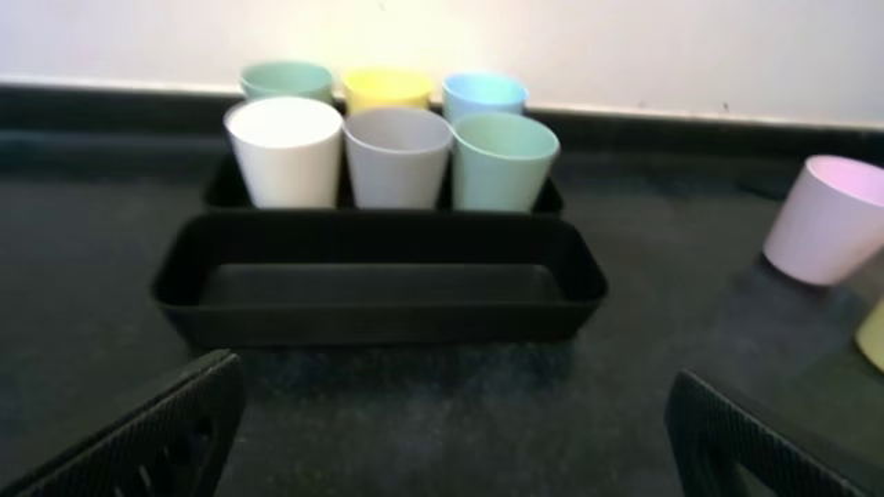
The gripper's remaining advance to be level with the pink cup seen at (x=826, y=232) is 26.3 centimetres.
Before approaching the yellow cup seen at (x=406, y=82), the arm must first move 5.0 centimetres left and 2.5 centimetres up.
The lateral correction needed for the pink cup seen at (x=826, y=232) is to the right.
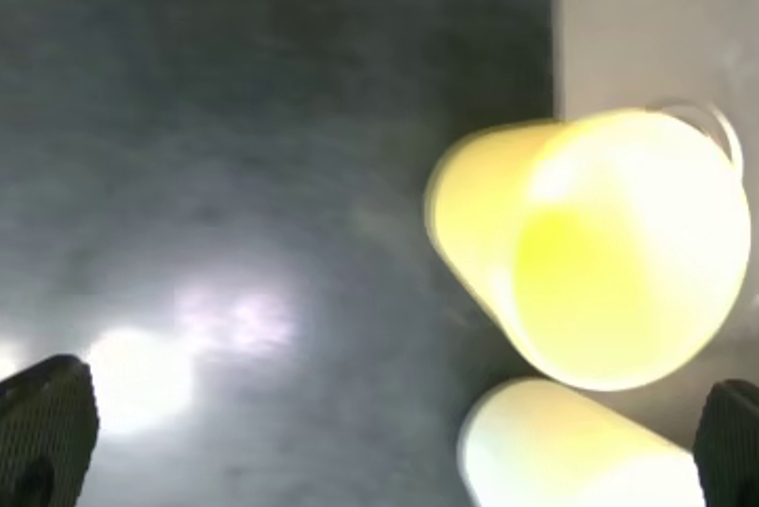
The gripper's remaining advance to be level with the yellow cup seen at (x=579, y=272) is 12.8 centimetres.
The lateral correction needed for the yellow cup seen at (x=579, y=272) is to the right.
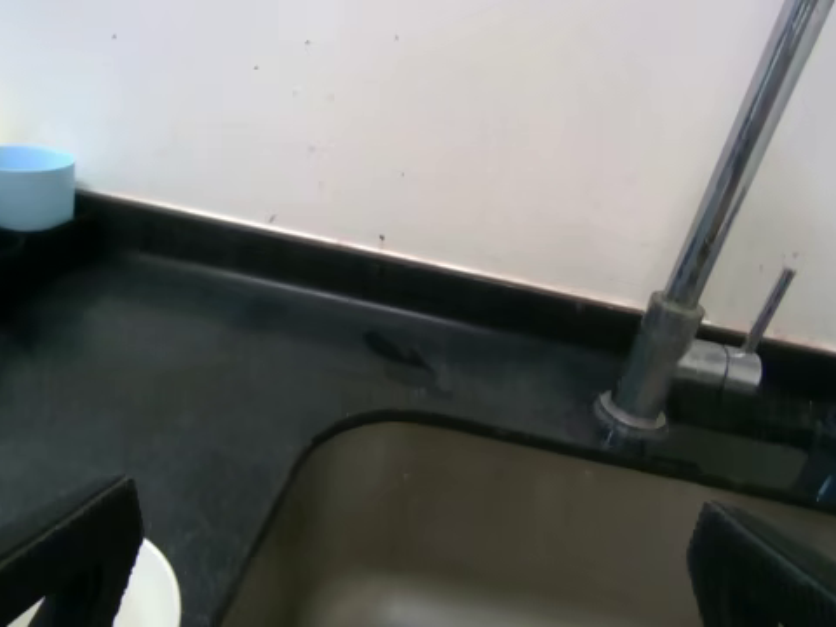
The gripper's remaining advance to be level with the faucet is 25.9 centimetres.
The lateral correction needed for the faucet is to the right.
